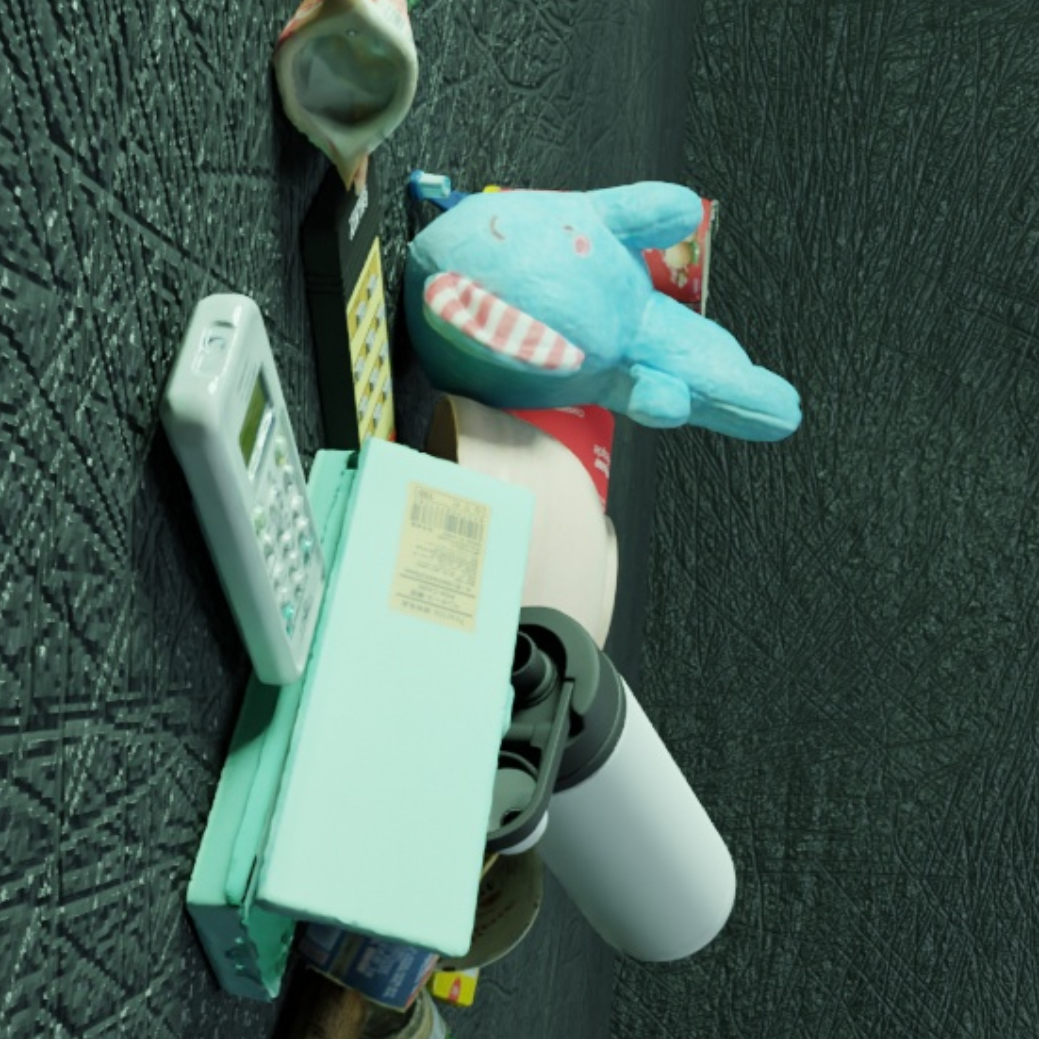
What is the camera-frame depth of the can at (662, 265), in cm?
90.3
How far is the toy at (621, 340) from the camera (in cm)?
72.9
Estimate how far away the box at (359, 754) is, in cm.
57.4
